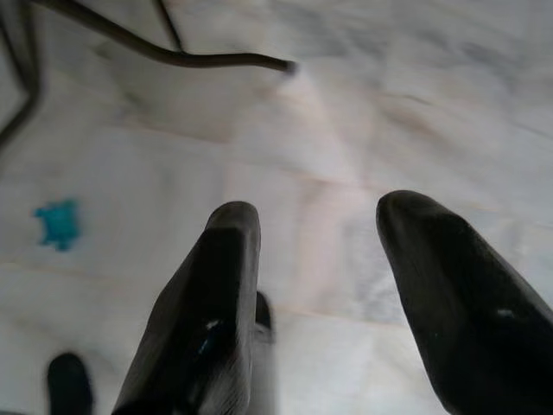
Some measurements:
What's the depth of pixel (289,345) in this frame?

Estimated at 25 inches.

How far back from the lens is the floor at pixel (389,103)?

31 inches or so.

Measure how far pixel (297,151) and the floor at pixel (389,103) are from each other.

Around 10 inches.

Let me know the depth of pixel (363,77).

Roughly 31 inches.

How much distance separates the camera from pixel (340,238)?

Roughly 26 inches from the viewpoint.

